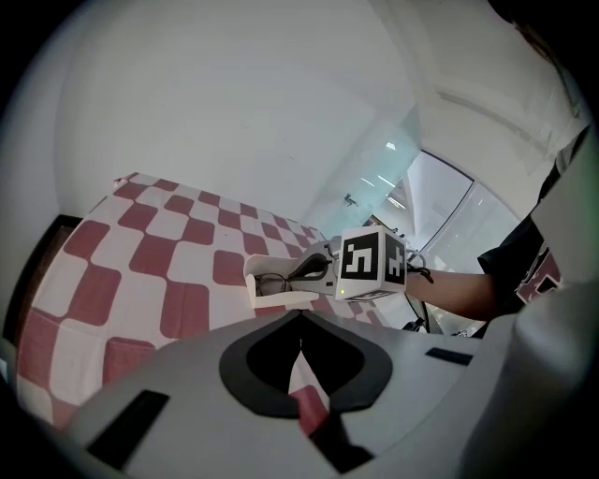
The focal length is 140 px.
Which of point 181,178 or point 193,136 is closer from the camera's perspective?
point 193,136

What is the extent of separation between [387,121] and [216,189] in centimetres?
174.6

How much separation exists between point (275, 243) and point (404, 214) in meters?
3.970

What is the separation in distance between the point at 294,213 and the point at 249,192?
51.5 cm

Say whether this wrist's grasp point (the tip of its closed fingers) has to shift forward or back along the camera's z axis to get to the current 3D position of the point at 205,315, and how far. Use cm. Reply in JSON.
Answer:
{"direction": "forward", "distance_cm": 5.5}

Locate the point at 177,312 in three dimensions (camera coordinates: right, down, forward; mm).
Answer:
(-162, 96, 144)

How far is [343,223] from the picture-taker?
183.0 cm

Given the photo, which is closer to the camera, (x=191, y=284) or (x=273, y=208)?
(x=191, y=284)

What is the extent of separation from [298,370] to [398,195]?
388.4 centimetres

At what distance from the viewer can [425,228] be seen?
9.277ft

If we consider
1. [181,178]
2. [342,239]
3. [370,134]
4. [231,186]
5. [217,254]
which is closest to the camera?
[342,239]

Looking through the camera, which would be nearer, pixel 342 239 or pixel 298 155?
pixel 342 239

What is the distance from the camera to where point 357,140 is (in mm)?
1119

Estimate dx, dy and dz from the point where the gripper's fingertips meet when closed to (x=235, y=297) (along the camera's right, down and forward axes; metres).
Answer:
(-0.113, 0.042, 0.107)

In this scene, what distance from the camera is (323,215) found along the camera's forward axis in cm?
160.6

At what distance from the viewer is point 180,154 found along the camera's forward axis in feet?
2.051

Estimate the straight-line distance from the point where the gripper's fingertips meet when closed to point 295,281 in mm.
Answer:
149

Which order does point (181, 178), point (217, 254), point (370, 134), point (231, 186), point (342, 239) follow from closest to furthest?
1. point (342, 239)
2. point (217, 254)
3. point (181, 178)
4. point (231, 186)
5. point (370, 134)

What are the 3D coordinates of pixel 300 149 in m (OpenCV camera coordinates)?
(0.023, -0.711, 0.987)

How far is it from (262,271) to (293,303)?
92 millimetres

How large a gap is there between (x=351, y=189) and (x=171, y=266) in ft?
5.489

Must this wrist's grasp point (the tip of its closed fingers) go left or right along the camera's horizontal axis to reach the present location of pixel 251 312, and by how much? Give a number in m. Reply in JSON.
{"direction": "left", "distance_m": 0.085}

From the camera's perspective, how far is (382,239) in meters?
0.133

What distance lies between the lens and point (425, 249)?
1.477 m

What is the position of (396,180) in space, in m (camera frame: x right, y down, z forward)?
(1.427, -0.879, 1.721)

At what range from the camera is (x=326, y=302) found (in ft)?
1.112

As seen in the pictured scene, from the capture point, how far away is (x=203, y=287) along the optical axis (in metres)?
0.195
